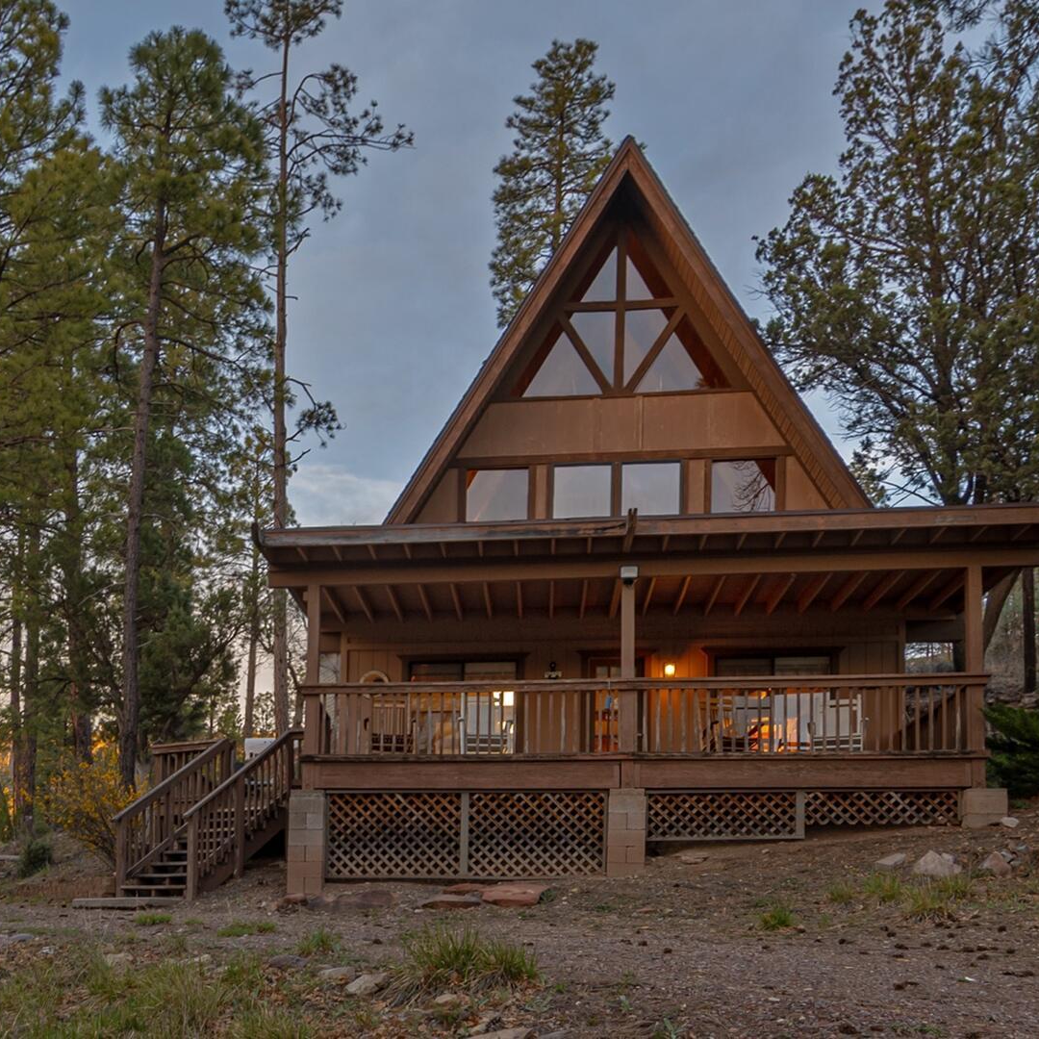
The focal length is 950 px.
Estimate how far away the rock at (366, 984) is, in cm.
670.0
